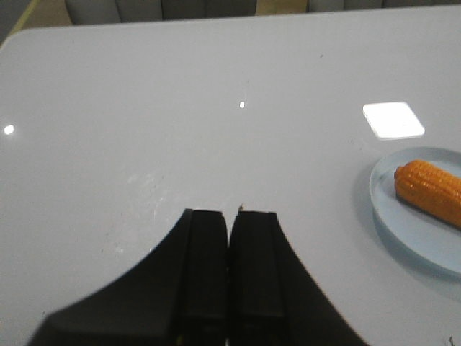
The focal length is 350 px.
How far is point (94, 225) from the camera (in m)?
0.412
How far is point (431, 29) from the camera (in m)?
0.770
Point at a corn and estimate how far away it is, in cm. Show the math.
Location: (425, 185)
Opposite edges: (423, 209), (442, 170)
Size in pixels = sqrt((442 - 423)**2 + (209 - 170)**2) = 43 px
Physical size ~ 5.1 cm
Depth = focal length * physical size / size in pixels = 350 * 5.1 / 43 = 41.5 cm
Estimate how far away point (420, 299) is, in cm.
35.1
